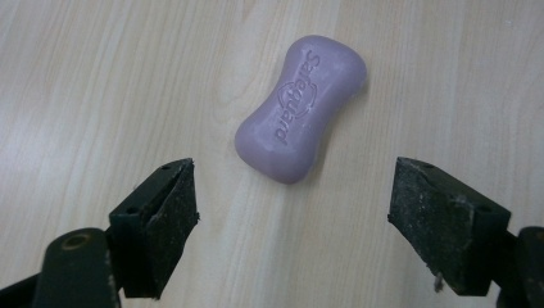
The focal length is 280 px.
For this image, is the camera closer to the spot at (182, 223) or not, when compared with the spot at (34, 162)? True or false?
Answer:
True.
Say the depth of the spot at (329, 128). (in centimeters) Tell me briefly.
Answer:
Roughly 18.5 cm.
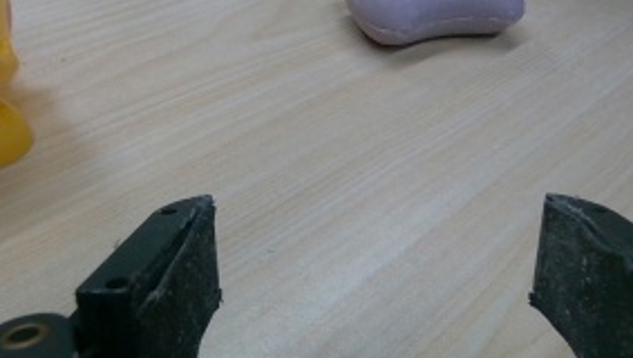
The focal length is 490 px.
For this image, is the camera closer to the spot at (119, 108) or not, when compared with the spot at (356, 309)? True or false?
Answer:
False.
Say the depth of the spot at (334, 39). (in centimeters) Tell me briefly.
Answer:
Roughly 25.3 cm.
